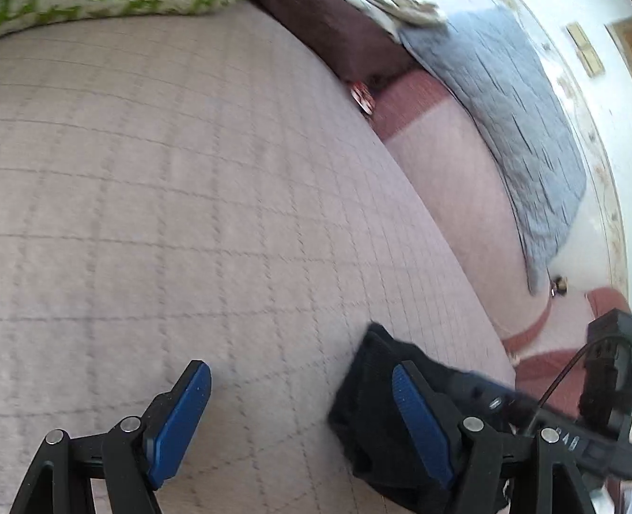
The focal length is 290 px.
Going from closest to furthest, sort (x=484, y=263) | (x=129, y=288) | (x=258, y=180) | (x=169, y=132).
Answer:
1. (x=129, y=288)
2. (x=169, y=132)
3. (x=258, y=180)
4. (x=484, y=263)

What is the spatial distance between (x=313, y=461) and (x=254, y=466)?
40 millimetres

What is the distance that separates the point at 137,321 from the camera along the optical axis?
0.333 feet

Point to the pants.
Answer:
(378,422)

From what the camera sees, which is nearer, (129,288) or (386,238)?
(129,288)

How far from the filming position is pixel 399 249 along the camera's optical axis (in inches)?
13.20

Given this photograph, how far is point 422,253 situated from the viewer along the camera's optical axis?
15.39 inches

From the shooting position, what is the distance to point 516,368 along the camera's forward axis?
28.73 inches

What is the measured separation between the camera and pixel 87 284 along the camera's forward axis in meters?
0.09

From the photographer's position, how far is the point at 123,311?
9.9 cm

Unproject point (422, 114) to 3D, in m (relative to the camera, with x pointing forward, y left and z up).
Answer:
(0.500, -0.211, 0.285)

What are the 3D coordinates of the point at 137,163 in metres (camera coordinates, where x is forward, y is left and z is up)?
(0.131, 0.096, 0.053)

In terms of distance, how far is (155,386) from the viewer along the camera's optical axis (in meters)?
0.10

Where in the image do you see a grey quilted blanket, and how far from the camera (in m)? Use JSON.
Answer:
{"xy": [516, 125], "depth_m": 0.442}

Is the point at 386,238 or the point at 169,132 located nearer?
the point at 169,132

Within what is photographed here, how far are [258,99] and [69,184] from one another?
20.3 centimetres

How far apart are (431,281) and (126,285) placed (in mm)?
365

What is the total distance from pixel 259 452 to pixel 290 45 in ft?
1.71

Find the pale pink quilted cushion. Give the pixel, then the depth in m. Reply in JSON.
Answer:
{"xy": [161, 204], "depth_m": 0.134}

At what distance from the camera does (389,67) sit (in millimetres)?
465
